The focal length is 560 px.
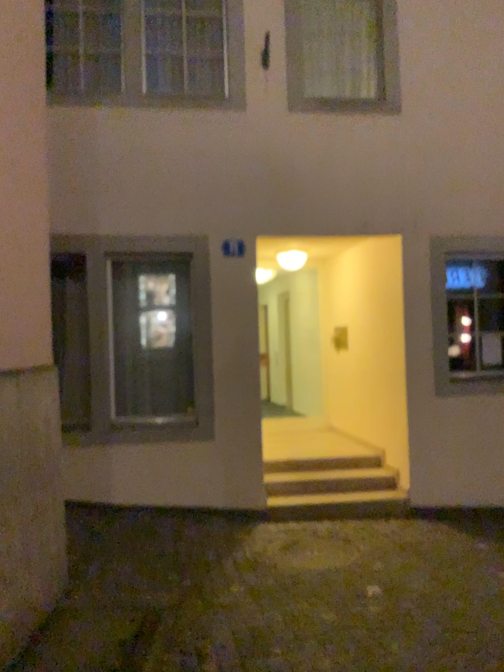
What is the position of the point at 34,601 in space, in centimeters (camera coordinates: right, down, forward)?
(-117, 147, 305)

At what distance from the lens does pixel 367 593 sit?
11.6 feet

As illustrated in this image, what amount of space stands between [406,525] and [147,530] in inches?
89.0

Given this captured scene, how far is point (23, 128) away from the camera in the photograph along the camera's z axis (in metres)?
3.09

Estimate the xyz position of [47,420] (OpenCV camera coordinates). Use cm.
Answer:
(-120, 54, 333)

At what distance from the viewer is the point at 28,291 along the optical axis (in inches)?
124

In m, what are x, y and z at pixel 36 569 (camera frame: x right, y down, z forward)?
(-1.18, 1.32, 3.10)

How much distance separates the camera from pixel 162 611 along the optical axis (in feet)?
10.8

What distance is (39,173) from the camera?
10.5 ft

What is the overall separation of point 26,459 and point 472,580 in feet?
9.77

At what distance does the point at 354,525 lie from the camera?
16.3 feet

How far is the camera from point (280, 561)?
408cm

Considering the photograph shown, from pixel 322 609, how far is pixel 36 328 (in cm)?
232

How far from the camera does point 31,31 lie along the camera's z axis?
3.30 meters

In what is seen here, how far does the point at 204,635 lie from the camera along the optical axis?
3023mm
